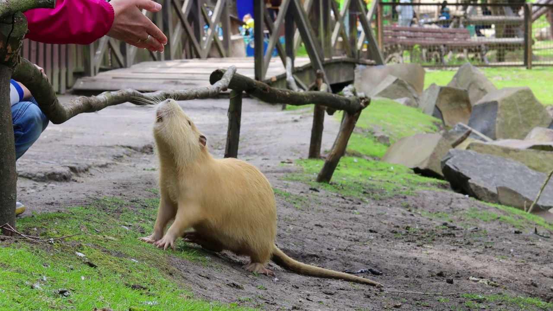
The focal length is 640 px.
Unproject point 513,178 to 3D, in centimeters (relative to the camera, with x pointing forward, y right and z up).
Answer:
(809, 299, -29)

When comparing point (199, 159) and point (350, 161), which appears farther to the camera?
point (350, 161)

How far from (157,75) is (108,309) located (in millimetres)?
11070

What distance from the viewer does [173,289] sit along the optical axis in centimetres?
269

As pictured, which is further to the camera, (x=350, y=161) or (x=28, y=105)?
(x=350, y=161)

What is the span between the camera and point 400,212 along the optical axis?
6.49 m

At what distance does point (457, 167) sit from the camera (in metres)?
7.98

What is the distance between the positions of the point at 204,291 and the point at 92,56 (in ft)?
36.4

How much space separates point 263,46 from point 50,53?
3949 mm

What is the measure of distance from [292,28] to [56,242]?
10576 mm

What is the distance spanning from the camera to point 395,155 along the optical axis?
9531 mm

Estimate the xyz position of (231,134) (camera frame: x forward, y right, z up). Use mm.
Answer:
(5867, -409, 188)

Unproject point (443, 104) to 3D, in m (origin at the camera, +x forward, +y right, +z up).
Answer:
(14.34, 3.73, 1.13)

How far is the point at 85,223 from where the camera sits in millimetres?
3537

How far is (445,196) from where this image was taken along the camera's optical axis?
738 cm

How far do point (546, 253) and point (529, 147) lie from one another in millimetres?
5010

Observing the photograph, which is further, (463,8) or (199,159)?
(463,8)

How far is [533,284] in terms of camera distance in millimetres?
4570

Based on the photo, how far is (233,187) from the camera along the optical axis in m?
3.60

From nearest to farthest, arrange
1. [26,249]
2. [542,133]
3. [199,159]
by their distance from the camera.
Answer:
[26,249] → [199,159] → [542,133]

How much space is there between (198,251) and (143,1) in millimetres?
1423

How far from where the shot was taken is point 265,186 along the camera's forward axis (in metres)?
3.81

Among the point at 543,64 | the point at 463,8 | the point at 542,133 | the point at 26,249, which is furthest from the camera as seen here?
the point at 463,8
